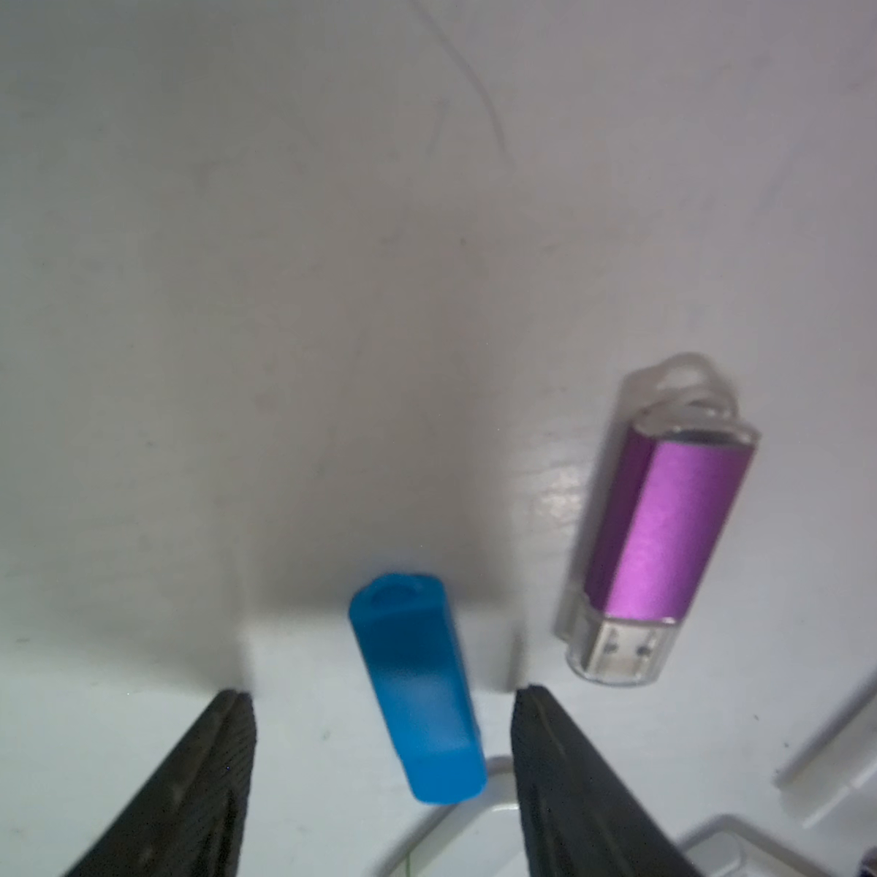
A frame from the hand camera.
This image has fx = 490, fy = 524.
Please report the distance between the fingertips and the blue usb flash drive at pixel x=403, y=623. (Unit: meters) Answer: 0.022 m
